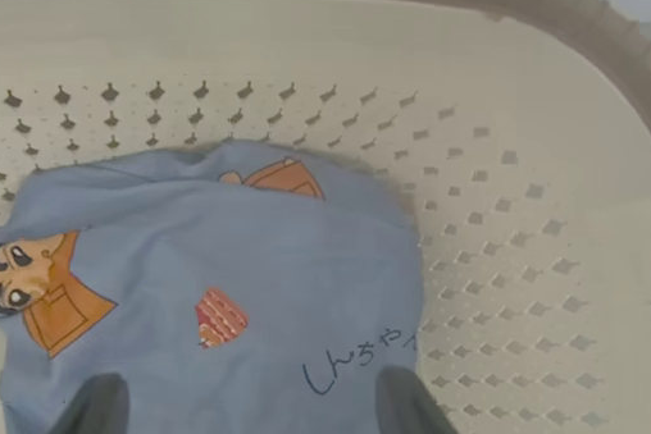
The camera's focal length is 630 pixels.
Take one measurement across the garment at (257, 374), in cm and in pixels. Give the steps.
Real size ≈ 14.7 cm
Endpoints: (6, 414), (416, 349)
Apparent size = √((416 - 6)² + (414 - 349)²) = 415 px
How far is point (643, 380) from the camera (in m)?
0.17
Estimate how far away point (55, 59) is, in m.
0.14
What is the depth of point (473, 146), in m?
0.19
